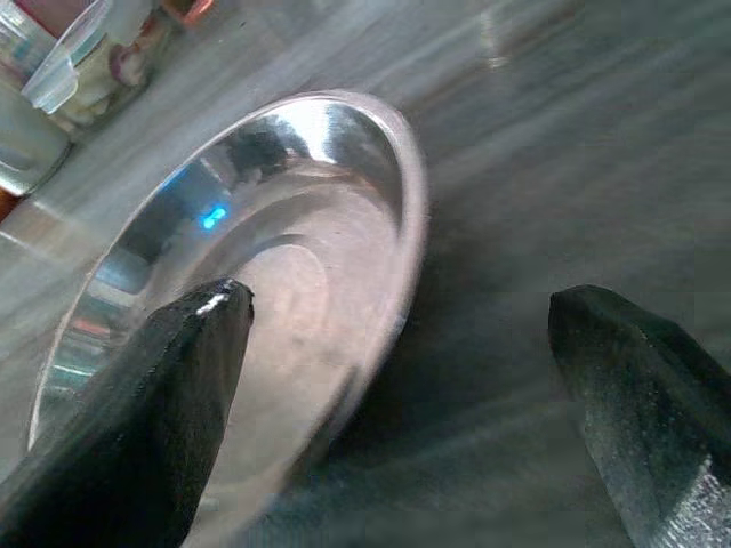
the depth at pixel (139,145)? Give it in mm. Pixel (139,145) sits about 415 mm away.
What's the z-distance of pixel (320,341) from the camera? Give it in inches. Roughly 5.7 in from the viewpoint.
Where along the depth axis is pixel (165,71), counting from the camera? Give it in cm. I'd estimate 48.6 cm.
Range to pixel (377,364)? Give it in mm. The camera is 85 mm from pixel (377,364).
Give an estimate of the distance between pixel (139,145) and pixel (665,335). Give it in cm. My estimate is 44.1 cm.
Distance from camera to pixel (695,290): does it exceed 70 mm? Yes
